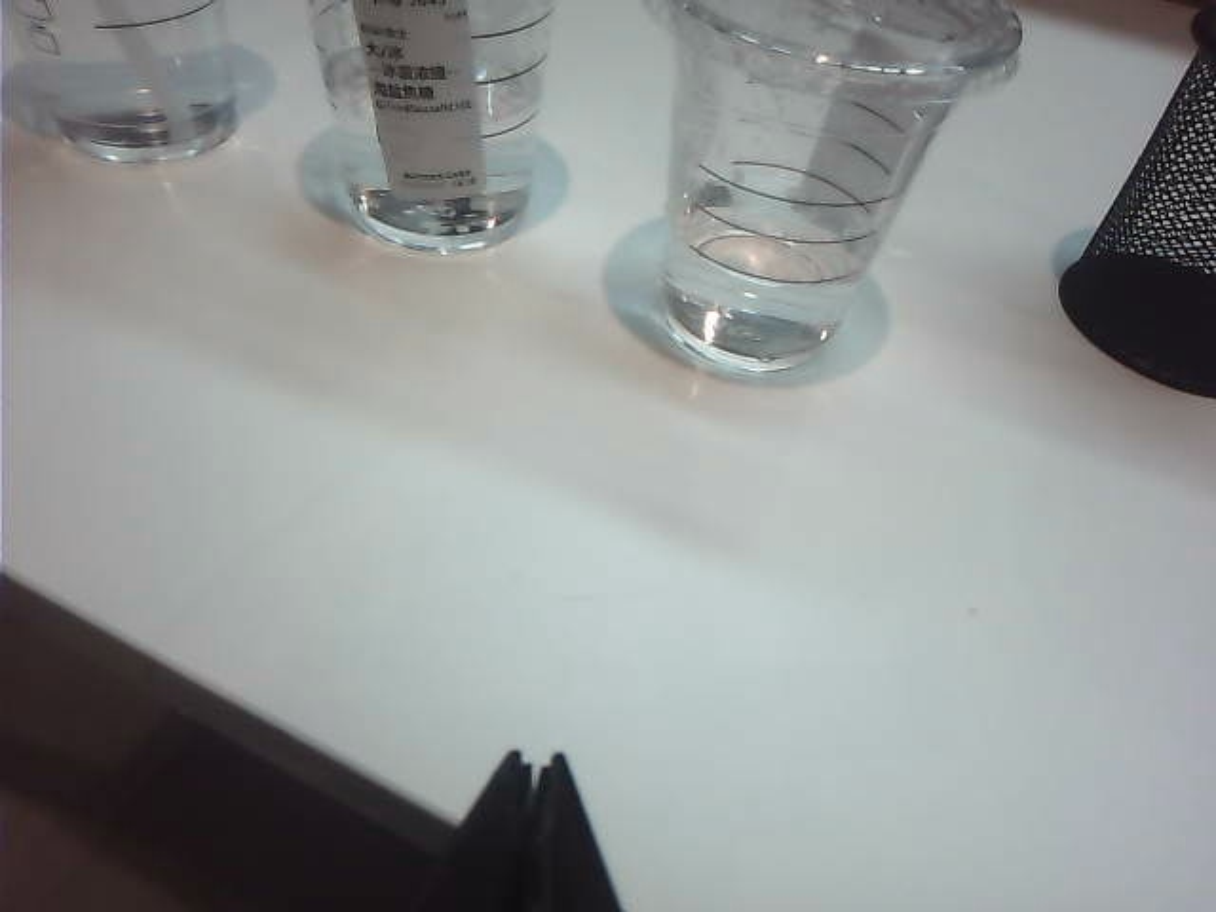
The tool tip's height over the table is 8.3 centimeters.
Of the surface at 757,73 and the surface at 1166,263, the surface at 757,73 is higher.
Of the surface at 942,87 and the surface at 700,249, the surface at 700,249 is lower.
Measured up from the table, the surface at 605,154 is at 0.0 centimeters.
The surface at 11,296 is 0.0 centimeters above the table.
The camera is 17.9 centimeters above the table.
